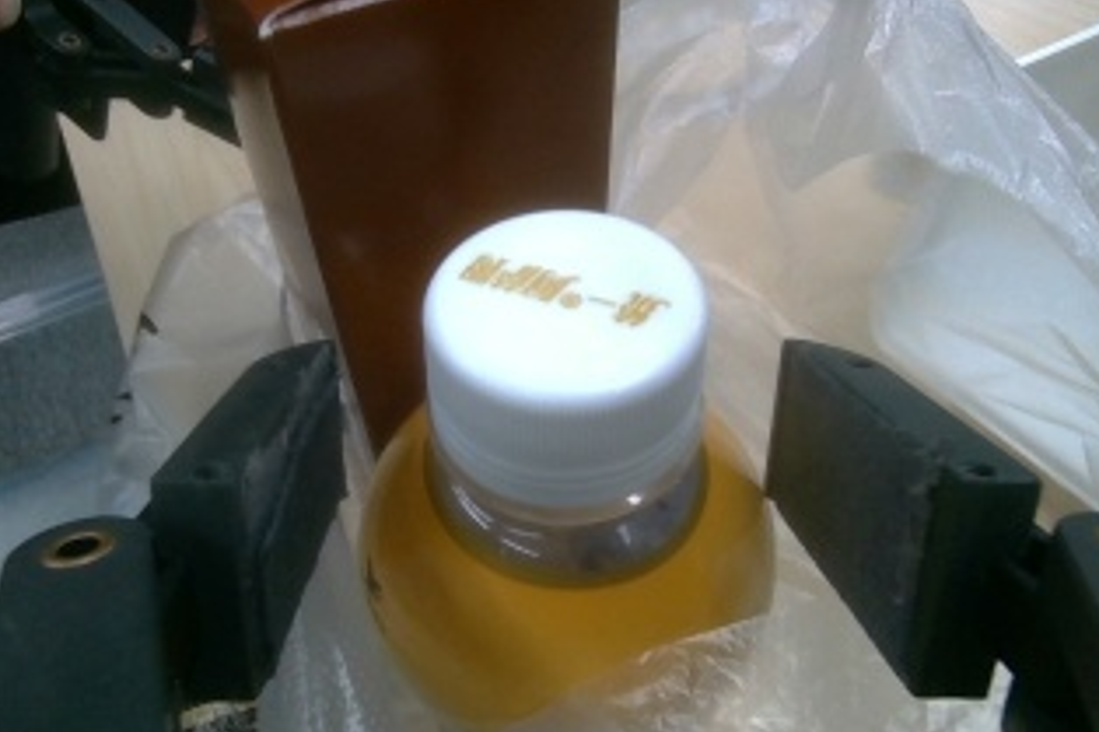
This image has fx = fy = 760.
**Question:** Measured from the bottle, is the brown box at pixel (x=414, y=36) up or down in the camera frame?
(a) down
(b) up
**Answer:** b

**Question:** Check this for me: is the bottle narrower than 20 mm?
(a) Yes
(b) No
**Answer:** b

